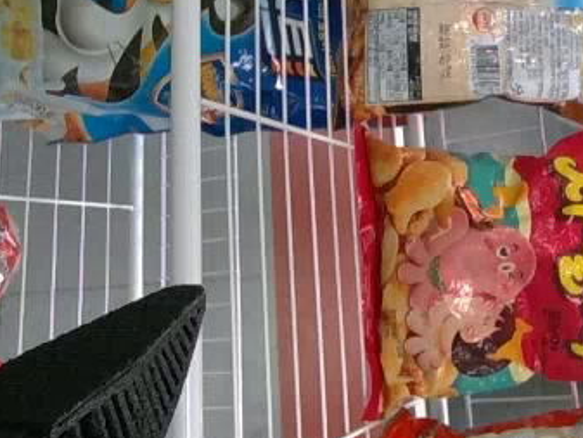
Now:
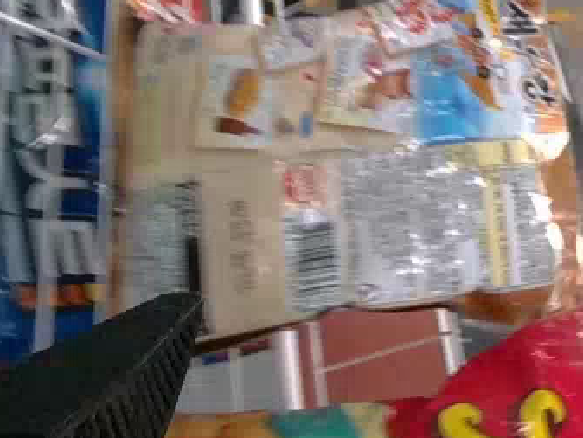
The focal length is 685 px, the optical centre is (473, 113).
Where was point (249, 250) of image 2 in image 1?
[449, 55]
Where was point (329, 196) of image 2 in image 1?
[497, 31]
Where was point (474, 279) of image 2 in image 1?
[574, 93]
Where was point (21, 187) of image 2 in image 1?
out of view
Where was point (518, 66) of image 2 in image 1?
out of view
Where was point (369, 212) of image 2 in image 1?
[520, 44]
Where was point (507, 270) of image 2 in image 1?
out of view
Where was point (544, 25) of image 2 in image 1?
out of view
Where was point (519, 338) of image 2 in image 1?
out of view
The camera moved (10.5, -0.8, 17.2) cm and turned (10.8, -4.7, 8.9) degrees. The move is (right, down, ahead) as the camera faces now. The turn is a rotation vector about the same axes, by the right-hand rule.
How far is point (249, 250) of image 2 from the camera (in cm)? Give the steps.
Same point in image 1: (449, 55)
Lens distortion: small
Without the rotation = (449, 55) rotated by (-10.8, 4.7, -8.9) degrees = (507, 184)
Shift in x = 507 − 249 = 258 px
Pixels from centre = 507 − 473 = 34 px
Depth = (focal length × move right − pixels from centre × move ahead) ÷ shift = (685 × 10.5 − 34 × 17.2) ÷ 258 = (7192.5 − 584.8) ÷ 258 = 6607.7 ÷ 258 = 25.6 cm
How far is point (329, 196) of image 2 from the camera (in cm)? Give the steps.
Same point in image 1: (497, 31)
Lens distortion: small
Without the rotation = (497, 31) rotated by (-10.8, 4.7, -8.9) degrees = (550, 153)
Shift in x = 550 − 329 = 221 px
Pixels from centre = 550 − 473 = 77 px
Depth = (focal length × move right − pixels from centre × move ahead) ÷ shift = (685 × 10.5 − 77 × 17.2) ÷ 221 = (7192.5 − 1324.4) ÷ 221 = 5868.1 ÷ 221 = 26.6 cm
